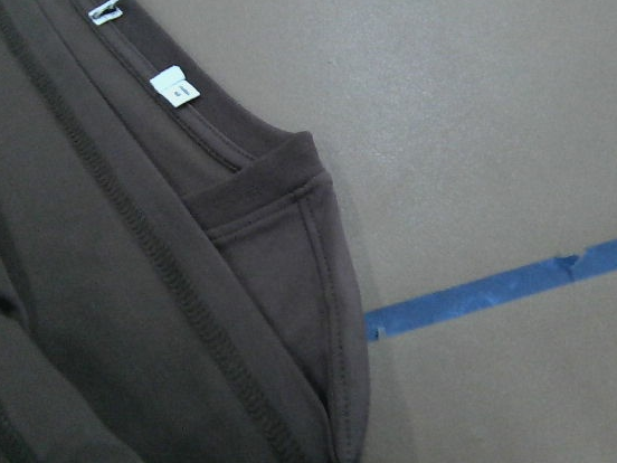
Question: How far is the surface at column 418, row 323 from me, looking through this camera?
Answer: 17.5cm

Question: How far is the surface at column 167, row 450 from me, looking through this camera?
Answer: 16.6cm

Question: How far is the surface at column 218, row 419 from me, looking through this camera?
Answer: 16.7cm

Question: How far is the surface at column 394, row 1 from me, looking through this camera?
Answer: 22.3cm

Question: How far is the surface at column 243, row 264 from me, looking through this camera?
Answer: 18.6cm

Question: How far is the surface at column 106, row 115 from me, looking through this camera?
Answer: 21.1cm

